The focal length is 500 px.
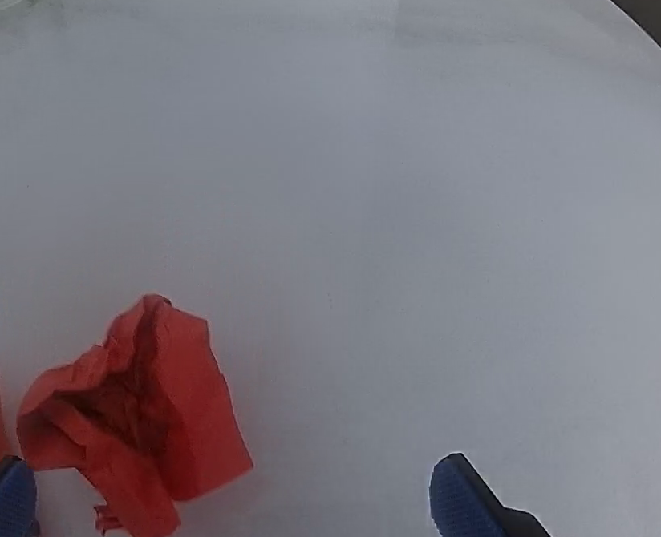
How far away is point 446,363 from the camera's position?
16.9 centimetres

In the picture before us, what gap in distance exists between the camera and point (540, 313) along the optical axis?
0.592ft

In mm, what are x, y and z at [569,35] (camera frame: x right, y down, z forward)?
(173, -163, 290)

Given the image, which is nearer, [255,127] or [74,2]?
[255,127]

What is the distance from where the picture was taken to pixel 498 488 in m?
0.147

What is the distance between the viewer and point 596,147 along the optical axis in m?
0.231

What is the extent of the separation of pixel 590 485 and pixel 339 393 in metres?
0.099

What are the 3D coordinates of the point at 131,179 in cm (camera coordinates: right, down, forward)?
(-8.9, -4.2, 21.1)

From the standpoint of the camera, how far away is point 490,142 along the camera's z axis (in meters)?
0.227

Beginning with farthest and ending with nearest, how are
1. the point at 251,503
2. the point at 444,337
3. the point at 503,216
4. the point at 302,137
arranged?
1. the point at 302,137
2. the point at 503,216
3. the point at 444,337
4. the point at 251,503

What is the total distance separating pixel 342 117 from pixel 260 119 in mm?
40

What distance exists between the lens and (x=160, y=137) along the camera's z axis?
22.5 centimetres

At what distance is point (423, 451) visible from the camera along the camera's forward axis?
15.3 cm

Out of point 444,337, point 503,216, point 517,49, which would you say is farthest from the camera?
point 517,49

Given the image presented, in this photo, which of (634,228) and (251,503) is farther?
(634,228)

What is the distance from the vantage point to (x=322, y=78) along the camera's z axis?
248mm

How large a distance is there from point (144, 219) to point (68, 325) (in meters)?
0.056

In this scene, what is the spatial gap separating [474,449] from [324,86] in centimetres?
18.3

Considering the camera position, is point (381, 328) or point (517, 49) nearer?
point (381, 328)

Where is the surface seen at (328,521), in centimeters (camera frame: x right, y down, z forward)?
(0.2, 7.8, 14.1)

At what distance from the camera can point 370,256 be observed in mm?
191

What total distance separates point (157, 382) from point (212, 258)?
0.074 m

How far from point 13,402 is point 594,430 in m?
0.219
